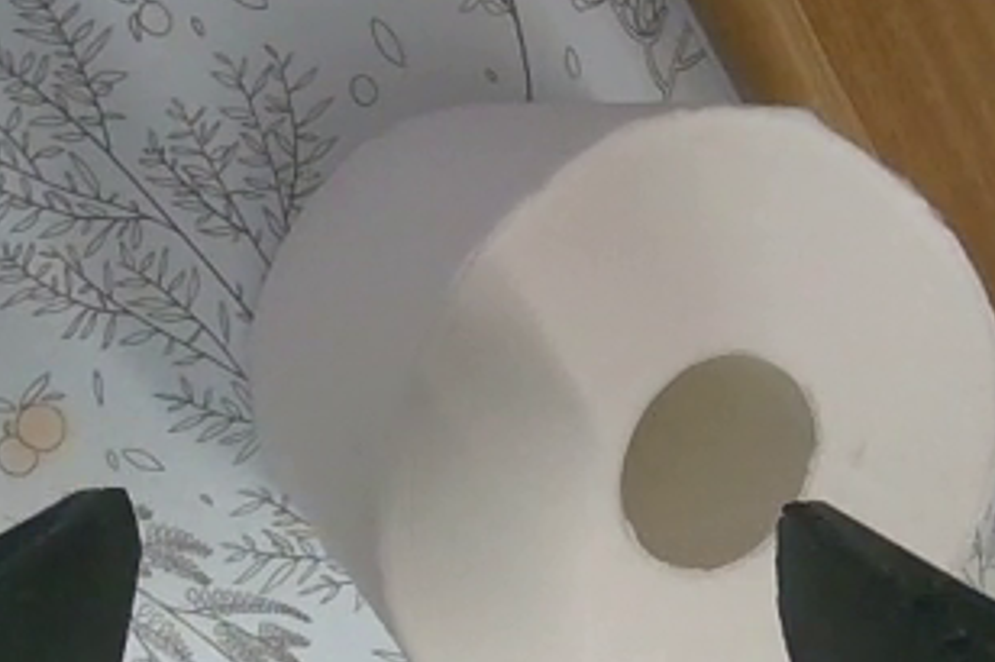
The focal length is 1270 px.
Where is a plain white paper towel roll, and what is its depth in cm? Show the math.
Position in the image: (563, 340)
Edge pixels: (410, 653), (839, 135)
Apparent span = sqrt((839 - 410)^2 + (653 - 135)^2) = 673 px
True span ≈ 10.1 cm
Depth = focal length * true span / apparent span = 1270 * 10.1 / 673 = 19.1 cm
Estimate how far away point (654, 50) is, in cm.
29.0
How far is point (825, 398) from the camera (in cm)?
20.1
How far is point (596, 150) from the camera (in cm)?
18.0
